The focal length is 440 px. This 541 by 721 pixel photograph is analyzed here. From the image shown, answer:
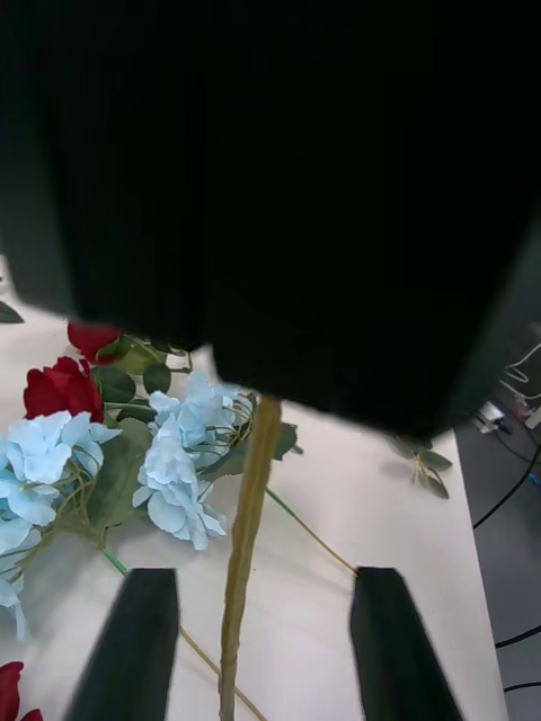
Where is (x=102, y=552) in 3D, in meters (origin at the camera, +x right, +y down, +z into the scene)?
(-0.131, 0.152, 0.348)

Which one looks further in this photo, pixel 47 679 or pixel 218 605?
pixel 218 605

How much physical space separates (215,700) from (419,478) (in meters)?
0.378

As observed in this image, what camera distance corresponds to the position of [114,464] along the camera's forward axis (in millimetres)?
380

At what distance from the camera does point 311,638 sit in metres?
0.359

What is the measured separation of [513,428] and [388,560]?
2.579 metres

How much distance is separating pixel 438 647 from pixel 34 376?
44.2cm

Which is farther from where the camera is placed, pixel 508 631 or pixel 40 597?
pixel 508 631

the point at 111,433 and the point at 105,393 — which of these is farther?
the point at 105,393

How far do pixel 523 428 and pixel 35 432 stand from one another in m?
2.964

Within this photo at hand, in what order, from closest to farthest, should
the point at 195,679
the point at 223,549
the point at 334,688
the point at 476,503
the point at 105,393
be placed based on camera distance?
the point at 195,679
the point at 334,688
the point at 223,549
the point at 105,393
the point at 476,503

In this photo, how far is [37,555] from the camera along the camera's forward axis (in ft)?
1.071

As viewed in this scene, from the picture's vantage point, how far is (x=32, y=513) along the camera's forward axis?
0.280 meters

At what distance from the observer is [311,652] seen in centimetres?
35.0

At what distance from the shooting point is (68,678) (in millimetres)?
278

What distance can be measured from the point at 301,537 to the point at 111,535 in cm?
18.0

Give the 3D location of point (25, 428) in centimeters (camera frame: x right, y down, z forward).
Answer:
(-17.8, 5.0, 32.3)

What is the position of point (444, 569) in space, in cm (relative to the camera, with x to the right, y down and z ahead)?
(19.1, 22.6, 47.4)

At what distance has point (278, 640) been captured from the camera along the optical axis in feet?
1.141

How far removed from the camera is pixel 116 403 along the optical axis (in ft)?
1.486

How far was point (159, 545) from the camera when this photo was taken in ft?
1.219

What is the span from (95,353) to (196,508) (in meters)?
0.234

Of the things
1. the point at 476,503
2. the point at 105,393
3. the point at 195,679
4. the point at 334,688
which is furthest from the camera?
the point at 476,503
